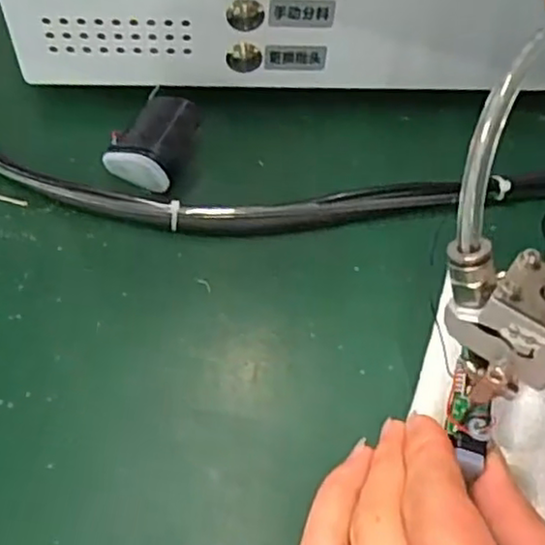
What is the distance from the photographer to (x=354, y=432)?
26.5cm

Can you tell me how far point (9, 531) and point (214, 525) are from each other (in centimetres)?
7.2

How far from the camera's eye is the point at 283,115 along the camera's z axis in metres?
0.356

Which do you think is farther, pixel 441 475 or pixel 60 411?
pixel 60 411

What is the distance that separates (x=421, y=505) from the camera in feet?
0.649

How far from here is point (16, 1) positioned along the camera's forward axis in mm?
299

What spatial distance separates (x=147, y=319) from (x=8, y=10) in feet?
0.509

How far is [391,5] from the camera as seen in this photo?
0.309 metres

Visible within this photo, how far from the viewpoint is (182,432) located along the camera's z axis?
0.863 feet

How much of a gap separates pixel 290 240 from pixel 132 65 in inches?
4.64

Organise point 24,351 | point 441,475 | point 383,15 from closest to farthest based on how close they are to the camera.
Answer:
1. point 441,475
2. point 24,351
3. point 383,15

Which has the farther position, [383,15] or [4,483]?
[383,15]

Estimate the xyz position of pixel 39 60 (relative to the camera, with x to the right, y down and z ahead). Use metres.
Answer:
(-0.114, -0.103, 0.326)

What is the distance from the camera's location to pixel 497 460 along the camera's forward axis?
23.5 centimetres

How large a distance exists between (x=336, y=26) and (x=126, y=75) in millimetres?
106

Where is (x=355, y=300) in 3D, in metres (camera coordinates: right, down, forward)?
(0.037, 0.012, 0.301)

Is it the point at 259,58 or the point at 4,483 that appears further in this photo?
the point at 259,58

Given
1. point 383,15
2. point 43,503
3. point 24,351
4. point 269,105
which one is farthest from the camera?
point 269,105

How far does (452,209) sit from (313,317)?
0.089m

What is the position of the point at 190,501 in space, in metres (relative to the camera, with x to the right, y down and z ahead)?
(-0.030, 0.084, 0.250)

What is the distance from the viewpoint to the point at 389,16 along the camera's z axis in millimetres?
314

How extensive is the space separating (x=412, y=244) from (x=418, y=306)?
33mm

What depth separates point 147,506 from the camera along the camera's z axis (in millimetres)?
248
